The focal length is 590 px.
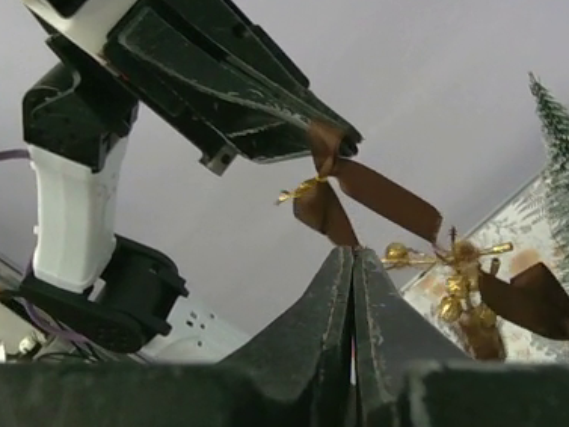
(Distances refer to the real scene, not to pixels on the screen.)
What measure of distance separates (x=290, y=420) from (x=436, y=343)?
4.5 centimetres

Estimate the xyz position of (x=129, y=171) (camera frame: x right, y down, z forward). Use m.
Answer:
(-0.221, -0.062, 0.881)

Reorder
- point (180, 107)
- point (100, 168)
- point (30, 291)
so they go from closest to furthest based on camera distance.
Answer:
point (180, 107), point (100, 168), point (30, 291)

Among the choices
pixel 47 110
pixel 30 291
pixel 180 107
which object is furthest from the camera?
pixel 30 291

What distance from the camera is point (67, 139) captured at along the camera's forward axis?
428 mm

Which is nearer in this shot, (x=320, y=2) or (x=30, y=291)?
(x=30, y=291)

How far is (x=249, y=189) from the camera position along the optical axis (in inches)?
36.09

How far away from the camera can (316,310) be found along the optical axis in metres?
0.099

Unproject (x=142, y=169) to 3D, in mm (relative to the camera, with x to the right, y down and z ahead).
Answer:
(-202, -64, 881)

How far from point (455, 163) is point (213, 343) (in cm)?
51.3

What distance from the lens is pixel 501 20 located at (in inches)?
33.59

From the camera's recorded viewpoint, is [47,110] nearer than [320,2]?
Yes

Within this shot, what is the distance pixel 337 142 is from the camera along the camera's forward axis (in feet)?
0.891

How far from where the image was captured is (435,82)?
0.882 meters

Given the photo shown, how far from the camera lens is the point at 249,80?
0.287m

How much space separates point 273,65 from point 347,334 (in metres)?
0.219

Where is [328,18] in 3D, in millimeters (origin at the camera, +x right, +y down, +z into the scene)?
(62, -276, 822)

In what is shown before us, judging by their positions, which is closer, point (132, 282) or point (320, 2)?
point (132, 282)

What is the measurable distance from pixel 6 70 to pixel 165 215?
0.285m

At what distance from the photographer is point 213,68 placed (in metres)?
0.289

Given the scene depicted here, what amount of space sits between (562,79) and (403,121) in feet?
0.908

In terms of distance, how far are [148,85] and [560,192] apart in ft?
0.774

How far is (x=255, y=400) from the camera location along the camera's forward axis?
0.122 ft
